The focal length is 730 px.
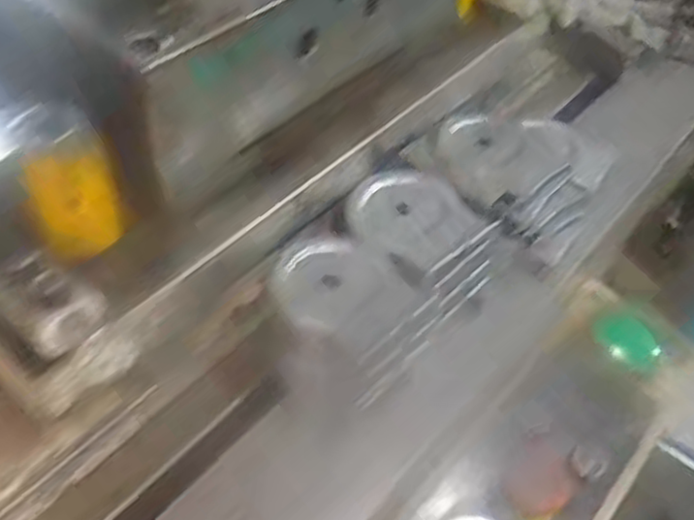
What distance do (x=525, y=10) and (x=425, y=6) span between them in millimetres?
132

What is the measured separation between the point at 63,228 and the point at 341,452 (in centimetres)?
27.8

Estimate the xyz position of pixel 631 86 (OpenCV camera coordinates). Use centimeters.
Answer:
(43.4, -26.4, 111.7)

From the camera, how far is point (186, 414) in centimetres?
57.7

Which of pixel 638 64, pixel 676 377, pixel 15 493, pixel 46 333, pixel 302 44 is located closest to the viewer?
pixel 46 333

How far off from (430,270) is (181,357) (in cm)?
20.9

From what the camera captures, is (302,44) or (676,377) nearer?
(302,44)

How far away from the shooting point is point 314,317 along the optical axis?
0.563m

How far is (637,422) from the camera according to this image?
0.695 meters

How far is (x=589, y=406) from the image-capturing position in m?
0.687

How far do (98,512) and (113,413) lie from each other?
72 mm

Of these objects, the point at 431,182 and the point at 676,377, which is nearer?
the point at 431,182

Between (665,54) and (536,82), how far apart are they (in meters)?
0.266

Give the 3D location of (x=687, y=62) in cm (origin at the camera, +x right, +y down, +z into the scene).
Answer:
(49.8, -28.8, 107.1)

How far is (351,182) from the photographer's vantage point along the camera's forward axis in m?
0.649

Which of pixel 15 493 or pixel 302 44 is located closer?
pixel 15 493

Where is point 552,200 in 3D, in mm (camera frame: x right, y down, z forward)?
(204, -59, 726)

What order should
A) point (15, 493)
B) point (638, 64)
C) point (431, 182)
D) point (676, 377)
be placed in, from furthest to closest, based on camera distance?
point (638, 64), point (676, 377), point (431, 182), point (15, 493)

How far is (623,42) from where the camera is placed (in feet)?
3.283

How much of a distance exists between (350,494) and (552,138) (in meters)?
0.446

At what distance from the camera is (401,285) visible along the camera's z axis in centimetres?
58.0

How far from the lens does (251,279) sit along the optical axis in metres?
0.637

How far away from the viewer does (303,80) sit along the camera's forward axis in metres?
0.580
